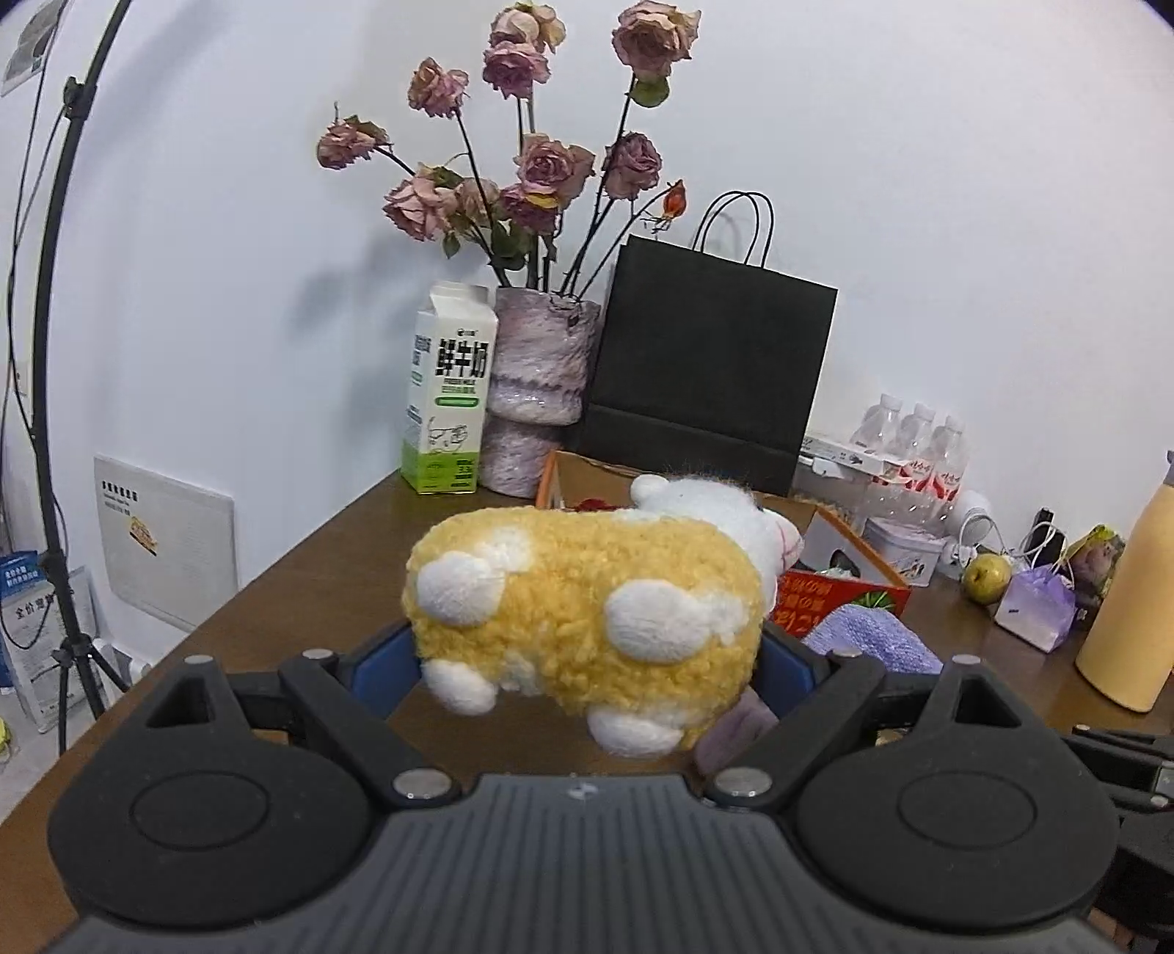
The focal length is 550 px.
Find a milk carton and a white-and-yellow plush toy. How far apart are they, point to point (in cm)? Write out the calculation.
Milk carton: at (458, 323), depth ≈ 54.5 cm
White-and-yellow plush toy: at (633, 614), depth ≈ 10.9 cm
Offset in the image plane ≈ 24.3 cm
Depth offset = 54.5 − 10.9 = 43.6 cm
Distance = √(offset in the image plane² + depth offset²) = √(24.3² + 43.6²) = 49.9 cm
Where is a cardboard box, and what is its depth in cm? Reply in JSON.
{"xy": [572, 478], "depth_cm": 60.7}
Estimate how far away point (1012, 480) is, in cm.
70.6
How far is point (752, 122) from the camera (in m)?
0.60
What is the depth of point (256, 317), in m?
0.71
